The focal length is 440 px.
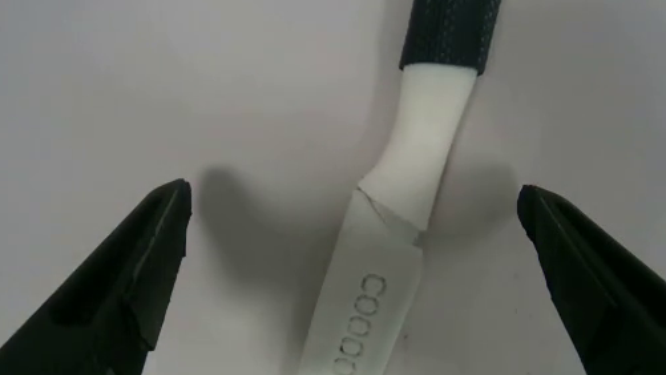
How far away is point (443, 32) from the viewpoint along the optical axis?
5.82 inches

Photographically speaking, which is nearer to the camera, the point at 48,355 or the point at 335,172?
the point at 48,355

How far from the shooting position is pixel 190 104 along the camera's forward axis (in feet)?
0.55

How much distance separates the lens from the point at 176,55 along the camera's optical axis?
6.60 inches

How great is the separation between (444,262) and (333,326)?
0.05 metres

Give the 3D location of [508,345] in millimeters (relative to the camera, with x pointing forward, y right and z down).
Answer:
(176, 72, 65)

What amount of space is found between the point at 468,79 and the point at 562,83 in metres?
0.04

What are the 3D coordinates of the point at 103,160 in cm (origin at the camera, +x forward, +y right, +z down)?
(16.9, -9.1, -1.1)

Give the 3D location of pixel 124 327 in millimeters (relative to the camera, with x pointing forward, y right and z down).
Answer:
(80, -40, 27)

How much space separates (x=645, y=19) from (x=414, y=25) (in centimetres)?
9.5

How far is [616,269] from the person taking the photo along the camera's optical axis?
9.0 cm

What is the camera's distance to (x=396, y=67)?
0.17 m

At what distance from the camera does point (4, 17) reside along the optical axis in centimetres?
16.6

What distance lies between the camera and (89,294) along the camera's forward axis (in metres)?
0.08

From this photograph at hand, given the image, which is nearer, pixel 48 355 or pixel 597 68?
pixel 48 355

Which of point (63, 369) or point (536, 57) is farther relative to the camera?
point (536, 57)

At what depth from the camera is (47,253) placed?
171 mm

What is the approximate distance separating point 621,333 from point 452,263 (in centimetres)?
9.3

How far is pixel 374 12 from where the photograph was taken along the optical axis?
167 mm

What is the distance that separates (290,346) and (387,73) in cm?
11.5

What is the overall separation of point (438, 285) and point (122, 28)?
6.25 inches
